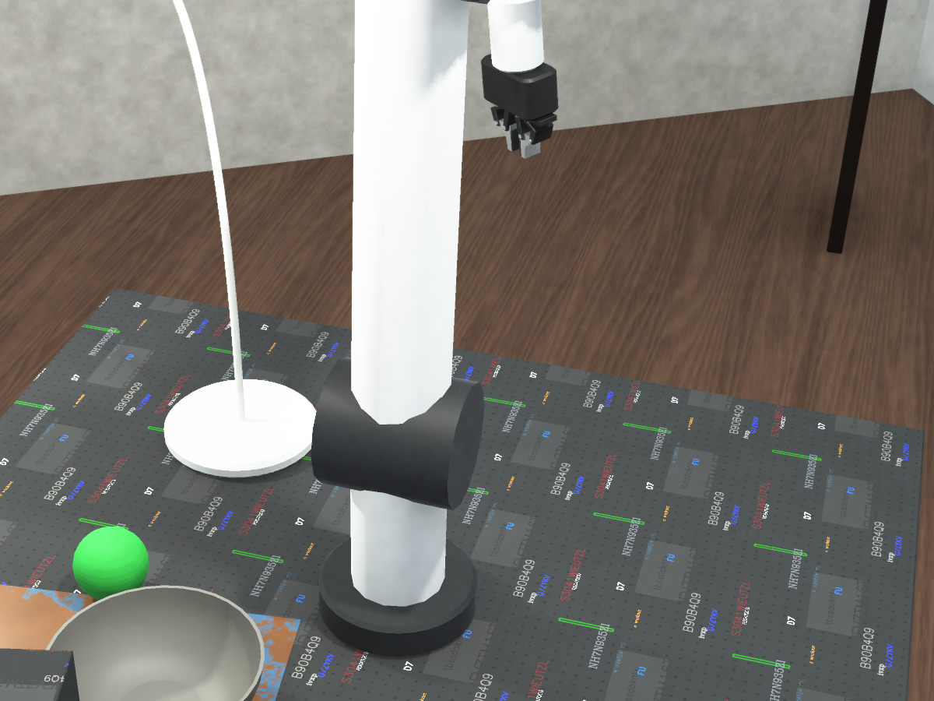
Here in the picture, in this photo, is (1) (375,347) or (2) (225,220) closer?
(1) (375,347)

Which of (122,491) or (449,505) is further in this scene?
(122,491)

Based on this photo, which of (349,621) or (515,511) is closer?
(349,621)

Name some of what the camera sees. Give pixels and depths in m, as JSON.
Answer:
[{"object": "ball", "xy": [110, 562], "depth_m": 1.438}]

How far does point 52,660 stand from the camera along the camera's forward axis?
1182mm

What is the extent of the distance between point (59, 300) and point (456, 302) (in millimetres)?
843

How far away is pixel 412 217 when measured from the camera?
4.050 feet

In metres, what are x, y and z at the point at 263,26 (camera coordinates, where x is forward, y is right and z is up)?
(3.841, -0.476, 0.757)

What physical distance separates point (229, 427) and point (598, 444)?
37.9 cm

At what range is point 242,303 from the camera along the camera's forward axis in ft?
11.46

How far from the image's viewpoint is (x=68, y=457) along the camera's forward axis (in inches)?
65.10

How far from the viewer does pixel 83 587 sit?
145.1 cm

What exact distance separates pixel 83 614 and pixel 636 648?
0.48m

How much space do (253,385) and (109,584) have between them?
1.162 ft

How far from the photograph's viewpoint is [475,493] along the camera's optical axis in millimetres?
1626

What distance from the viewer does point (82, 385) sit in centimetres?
176.0

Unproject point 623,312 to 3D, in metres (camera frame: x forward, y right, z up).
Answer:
(3.510, 0.335, 0.081)

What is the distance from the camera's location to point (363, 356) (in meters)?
1.31
